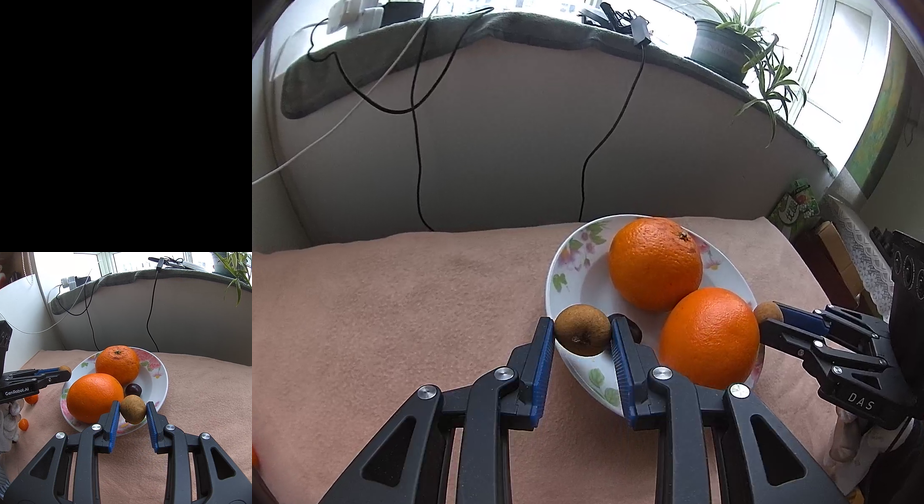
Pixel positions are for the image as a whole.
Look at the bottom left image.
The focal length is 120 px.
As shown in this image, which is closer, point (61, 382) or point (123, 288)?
point (61, 382)

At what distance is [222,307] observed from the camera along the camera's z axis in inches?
8.23

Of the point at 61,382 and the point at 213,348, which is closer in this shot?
the point at 61,382

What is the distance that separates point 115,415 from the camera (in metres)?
0.098

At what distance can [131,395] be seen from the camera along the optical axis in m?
0.120

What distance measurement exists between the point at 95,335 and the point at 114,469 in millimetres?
446

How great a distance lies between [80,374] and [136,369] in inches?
4.48

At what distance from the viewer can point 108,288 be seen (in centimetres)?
29.2

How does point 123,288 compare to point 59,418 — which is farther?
point 123,288

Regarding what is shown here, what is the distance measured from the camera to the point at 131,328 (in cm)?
37.3

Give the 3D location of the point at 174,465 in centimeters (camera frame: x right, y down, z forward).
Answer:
(2.3, 4.4, 4.4)

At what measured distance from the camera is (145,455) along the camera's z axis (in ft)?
0.412

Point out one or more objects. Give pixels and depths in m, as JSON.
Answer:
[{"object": "dark plum", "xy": [134, 389], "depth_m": 0.173}, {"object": "white flowered plate", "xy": [157, 376], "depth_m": 0.178}]

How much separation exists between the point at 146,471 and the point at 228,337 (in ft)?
1.364

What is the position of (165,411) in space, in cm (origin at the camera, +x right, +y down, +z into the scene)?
(5.7, 4.9, 16.2)

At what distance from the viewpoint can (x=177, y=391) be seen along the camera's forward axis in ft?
0.587

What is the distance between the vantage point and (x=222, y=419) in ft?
0.409

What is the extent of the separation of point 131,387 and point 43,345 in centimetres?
54.1
